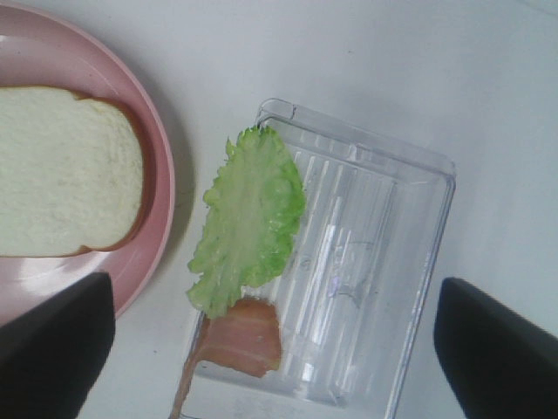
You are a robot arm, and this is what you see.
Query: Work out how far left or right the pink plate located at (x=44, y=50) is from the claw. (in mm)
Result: For the pink plate located at (x=44, y=50): 140 millimeters left.
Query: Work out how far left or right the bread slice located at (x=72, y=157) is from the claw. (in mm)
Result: For the bread slice located at (x=72, y=157): 119 millimeters left.
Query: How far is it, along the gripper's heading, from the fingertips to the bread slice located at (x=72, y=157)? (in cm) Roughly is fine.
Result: Roughly 15 centimeters ahead of the tips.
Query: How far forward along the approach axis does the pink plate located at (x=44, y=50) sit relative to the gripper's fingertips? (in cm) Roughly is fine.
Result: The pink plate located at (x=44, y=50): 18 centimeters.
